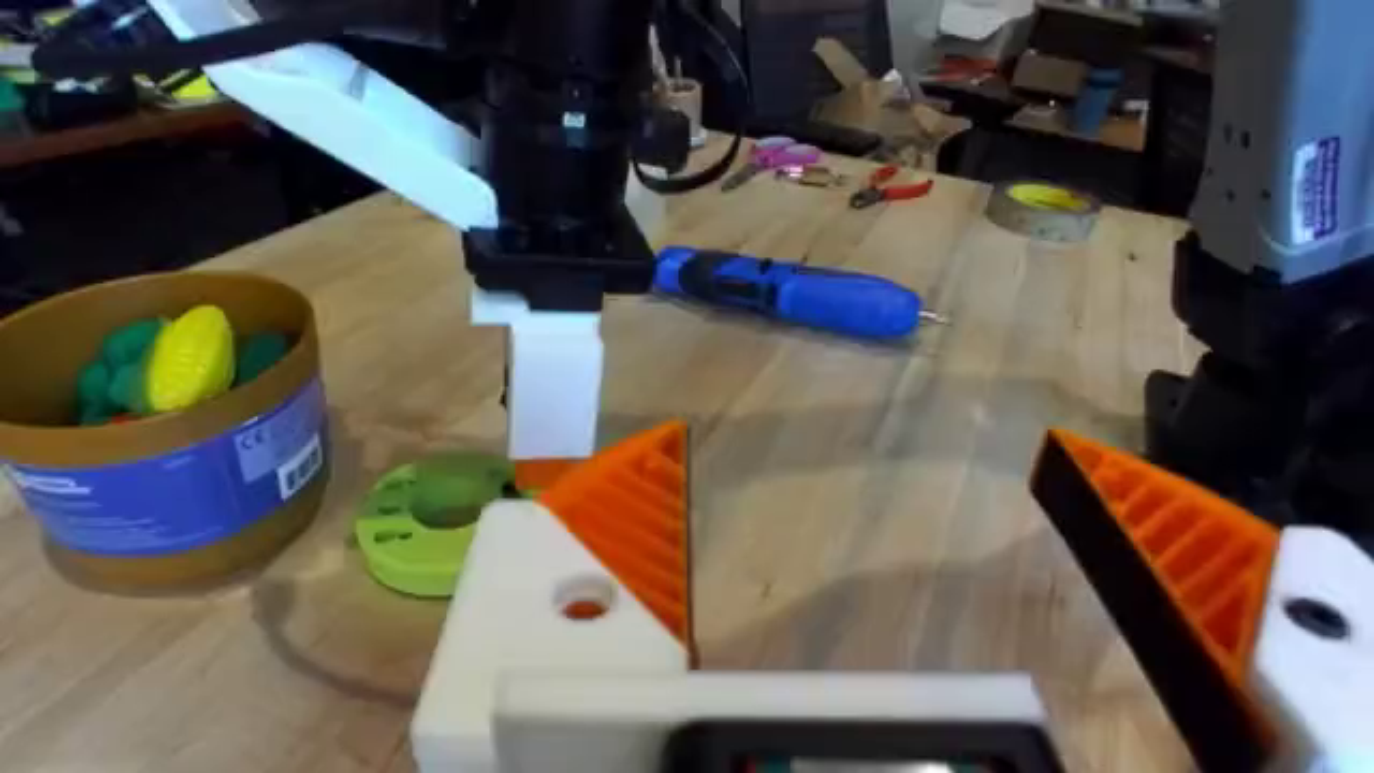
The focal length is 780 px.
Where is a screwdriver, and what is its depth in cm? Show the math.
Position in the image: (784, 290)
Endpoints: (783, 320), (793, 263)
Size in the image = sqrt((793 - 783)^2 + (320 - 263)^2) = 58 px
True size: about 4.3 cm
Depth = focal length * true size / size in the image = 780 * 4.3 / 58 = 57.8 cm
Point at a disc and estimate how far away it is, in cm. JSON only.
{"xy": [430, 516], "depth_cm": 39.4}
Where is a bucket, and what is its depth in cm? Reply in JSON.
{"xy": [159, 439], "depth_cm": 30.2}
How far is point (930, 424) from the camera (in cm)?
49.6
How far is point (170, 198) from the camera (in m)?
2.889
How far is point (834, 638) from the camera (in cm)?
35.1
